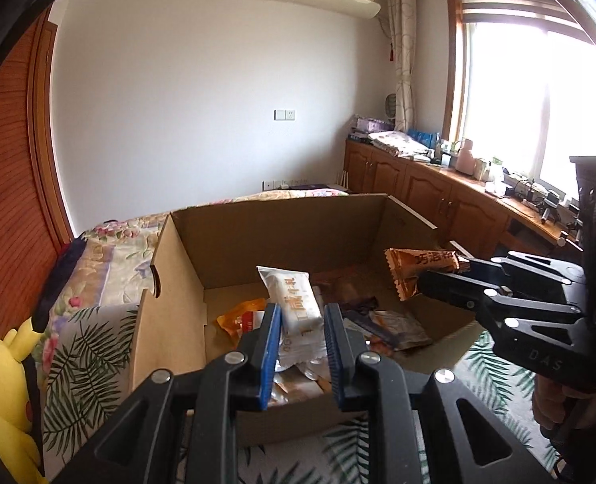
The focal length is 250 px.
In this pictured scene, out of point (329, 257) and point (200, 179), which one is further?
point (200, 179)

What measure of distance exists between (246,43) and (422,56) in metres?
1.35

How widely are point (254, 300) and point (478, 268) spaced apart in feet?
0.81

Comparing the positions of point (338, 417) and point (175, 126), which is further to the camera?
point (175, 126)

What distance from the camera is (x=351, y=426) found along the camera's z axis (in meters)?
0.18

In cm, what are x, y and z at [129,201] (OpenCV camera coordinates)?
(-132.7, -33.0, 158.8)

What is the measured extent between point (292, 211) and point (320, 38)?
196.7 cm

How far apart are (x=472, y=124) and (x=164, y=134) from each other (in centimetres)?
224.9

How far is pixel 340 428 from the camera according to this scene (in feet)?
0.58

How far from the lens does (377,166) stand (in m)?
1.73

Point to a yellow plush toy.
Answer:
[10,382]

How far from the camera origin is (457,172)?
1.30 meters

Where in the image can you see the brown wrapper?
[418,268]

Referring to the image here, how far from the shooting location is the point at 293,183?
2.09 m

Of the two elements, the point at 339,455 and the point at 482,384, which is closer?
the point at 339,455

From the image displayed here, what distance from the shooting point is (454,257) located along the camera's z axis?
0.14 meters

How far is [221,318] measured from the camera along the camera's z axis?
0.28m

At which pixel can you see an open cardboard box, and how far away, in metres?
(174, 302), 0.203 metres

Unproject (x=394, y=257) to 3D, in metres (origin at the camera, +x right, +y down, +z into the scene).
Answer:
(0.062, 0.010, 0.151)

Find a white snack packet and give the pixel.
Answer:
[294, 302]

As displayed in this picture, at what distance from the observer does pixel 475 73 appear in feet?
3.69
